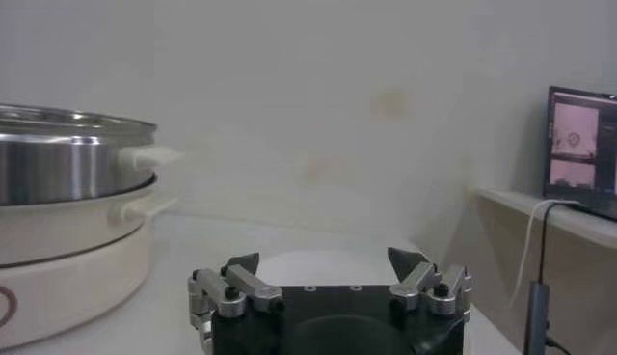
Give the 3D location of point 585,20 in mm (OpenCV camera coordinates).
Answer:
(613, -362, 703)

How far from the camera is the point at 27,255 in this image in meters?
0.29

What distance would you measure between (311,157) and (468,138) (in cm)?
36.9

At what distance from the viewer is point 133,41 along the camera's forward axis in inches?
26.49

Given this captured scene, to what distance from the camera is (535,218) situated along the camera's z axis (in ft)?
1.82

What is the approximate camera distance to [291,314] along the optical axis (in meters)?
0.15

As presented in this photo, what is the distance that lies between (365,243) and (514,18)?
0.59 meters

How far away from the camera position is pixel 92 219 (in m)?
0.32

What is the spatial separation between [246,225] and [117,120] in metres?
0.34

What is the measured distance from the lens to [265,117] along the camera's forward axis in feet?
2.31

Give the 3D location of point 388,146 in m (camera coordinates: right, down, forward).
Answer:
(0.177, -0.085, 0.733)

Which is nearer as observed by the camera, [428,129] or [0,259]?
[0,259]

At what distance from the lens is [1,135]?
260 millimetres

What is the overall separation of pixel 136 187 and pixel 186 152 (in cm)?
35.7

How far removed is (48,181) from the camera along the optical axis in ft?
0.94

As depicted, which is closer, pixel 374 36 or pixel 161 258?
pixel 161 258

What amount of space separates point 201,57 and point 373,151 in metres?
0.43

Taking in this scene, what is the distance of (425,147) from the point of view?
2.424 feet

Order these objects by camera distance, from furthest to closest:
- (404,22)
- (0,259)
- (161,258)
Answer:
(404,22)
(161,258)
(0,259)

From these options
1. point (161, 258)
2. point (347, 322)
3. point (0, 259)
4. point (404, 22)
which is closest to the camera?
point (347, 322)

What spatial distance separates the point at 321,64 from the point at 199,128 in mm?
305

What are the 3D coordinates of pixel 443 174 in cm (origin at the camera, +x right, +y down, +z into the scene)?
(31.7, -2.2, 75.5)
